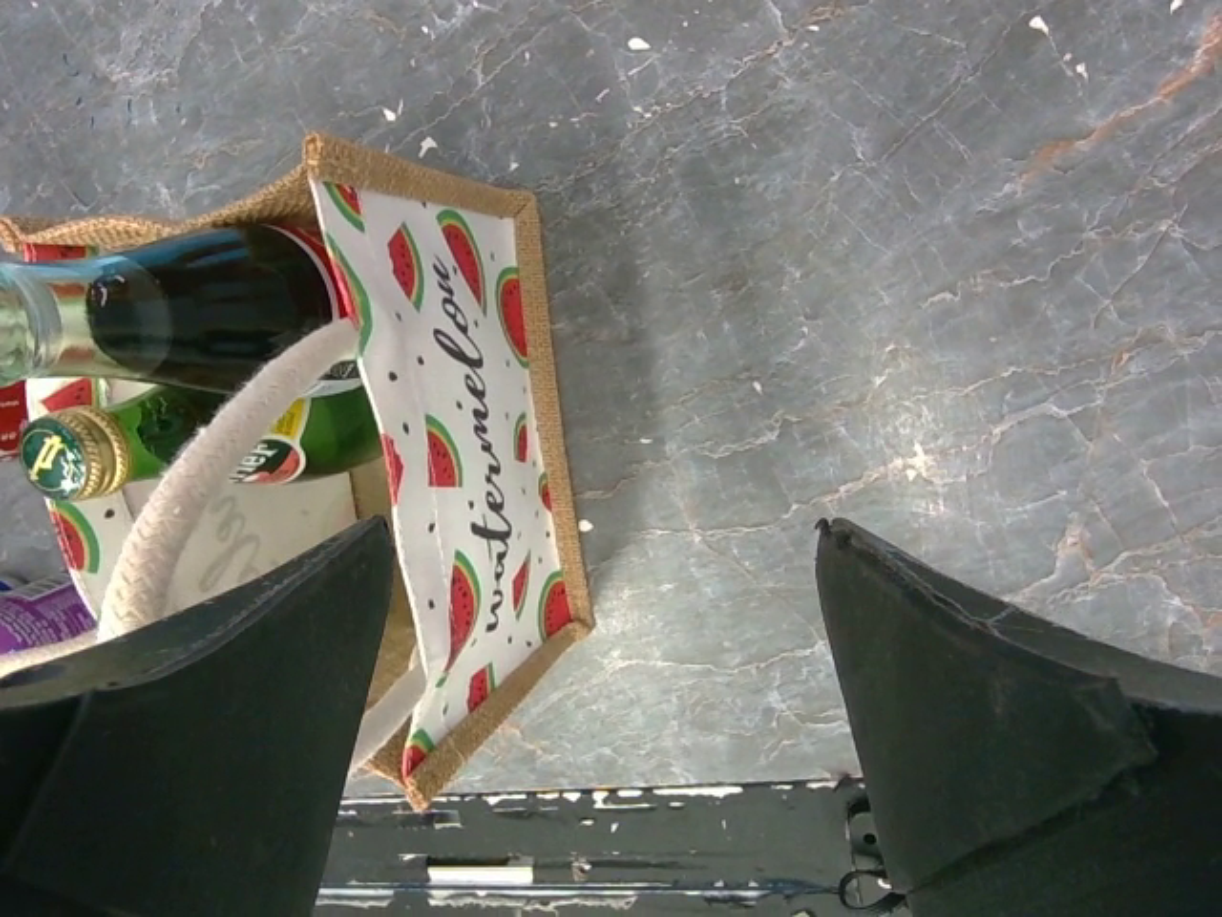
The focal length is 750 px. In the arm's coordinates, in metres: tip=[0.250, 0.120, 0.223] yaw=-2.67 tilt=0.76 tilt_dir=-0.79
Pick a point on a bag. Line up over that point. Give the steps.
Bag: at (434, 253)
Spot straight below the gripper: (729, 421)
Error right in the picture ≈ -0.102 m
Error up in the picture ≈ 0.070 m
Picture right, in the arm's axes = (cos(yaw), sin(yaw)) = (cos(-2.67), sin(-2.67)) = (-0.891, -0.454)
Picture up, in the arm's axes = (-sin(yaw), cos(yaw)) = (0.454, -0.891)
Move = error right × picture right + error up × picture up = -0.102 × (-0.891, -0.454) + 0.070 × (0.454, -0.891) = (0.123, -0.016) m
New position = tip + move = (0.250, 0.120) + (0.123, -0.016) = (0.373, 0.104) m
Distance to move = √(0.123² + (-0.016)²) = 0.124 m
Lined up already (within 0.02 m)? 0.124 ≥ 0.02, so no
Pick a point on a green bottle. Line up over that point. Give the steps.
Green bottle: at (86, 449)
Spot straight below the gripper: (729, 421)
Error right in the picture ≈ -0.166 m
Error up in the picture ≈ 0.007 m (measured in the arm's xy plane; from this camera angle, the point appears below the landing spot)
Picture right, in the arm's axes = (cos(yaw), sin(yaw)) = (cos(-2.67), sin(-2.67)) = (-0.891, -0.454)
Picture up, in the arm's axes = (-sin(yaw), cos(yaw)) = (0.454, -0.891)
Move = error right × picture right + error up × picture up = -0.166 × (-0.891, -0.454) + 0.007 × (0.454, -0.891) = (0.151, 0.069) m
New position = tip + move = (0.250, 0.120) + (0.151, 0.069) = (0.401, 0.189) m
Distance to move = √(0.151² + 0.069²) = 0.166 m
Lined up already (within 0.02 m)? 0.166 ≥ 0.02, so no
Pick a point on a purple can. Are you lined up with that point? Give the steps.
Purple can: at (44, 612)
Spot straight below the gripper: (729, 421)
Error right in the picture ≈ -0.338 m
Error up in the picture ≈ -0.102 m
Picture right, in the arm's axes = (cos(yaw), sin(yaw)) = (cos(-2.67), sin(-2.67)) = (-0.891, -0.454)
Picture up, in the arm's axes = (-sin(yaw), cos(yaw)) = (0.454, -0.891)
Move = error right × picture right + error up × picture up = -0.338 × (-0.891, -0.454) + (-0.102) × (0.454, -0.891) = (0.255, 0.244) m
New position = tip + move = (0.250, 0.120) + (0.255, 0.244) = (0.505, 0.364) m
Distance to move = √(0.255² + 0.244²) = 0.353 m
Lined up (within 0.02 m)? 0.353 ≥ 0.02, so no
